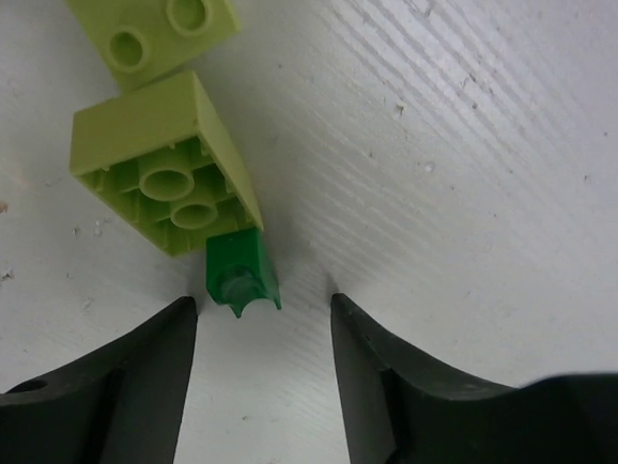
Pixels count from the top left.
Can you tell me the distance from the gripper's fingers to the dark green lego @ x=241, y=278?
Distance is 3.1 cm.
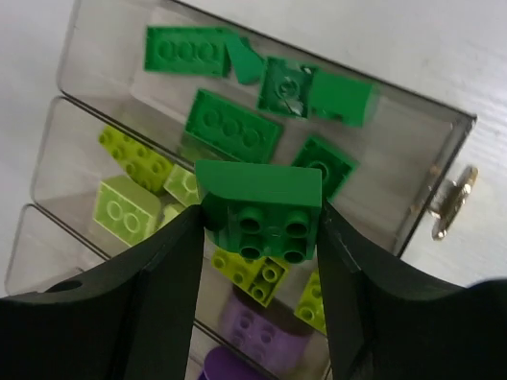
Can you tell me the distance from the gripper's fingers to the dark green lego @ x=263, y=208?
Distance is 1.9 cm.
